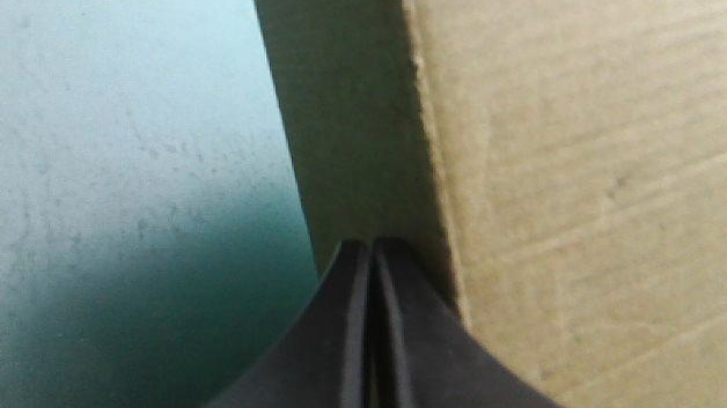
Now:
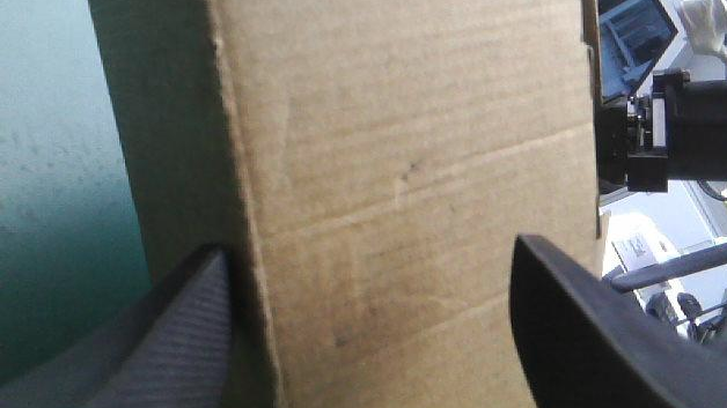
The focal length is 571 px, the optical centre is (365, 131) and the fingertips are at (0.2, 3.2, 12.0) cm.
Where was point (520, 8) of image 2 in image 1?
out of view
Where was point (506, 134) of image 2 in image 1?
[722, 138]
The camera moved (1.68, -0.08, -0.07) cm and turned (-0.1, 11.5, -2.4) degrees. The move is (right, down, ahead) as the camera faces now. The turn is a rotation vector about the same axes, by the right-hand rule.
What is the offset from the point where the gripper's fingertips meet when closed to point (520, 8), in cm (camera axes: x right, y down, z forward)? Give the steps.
Same point in image 1: out of view, so can't triangulate
Depth by eye ≈ 14.7 cm
Right of the camera = (x − centre x) × depth / focal length = (520 − 365) × 14.7 / 571 = 4.0 cm
Down from the camera = (y − centre y) × depth / focal length = (8 − 131) × 14.7 / 571 = -3.2 cm
Offset = (right, down, depth) − fingertips = (4.0, -3.2, 14.7) − (0.2, 3.2, 12.0) = (3.8, -6.4, 2.7) cm
If I closed now, would that point be between the fingertips? no
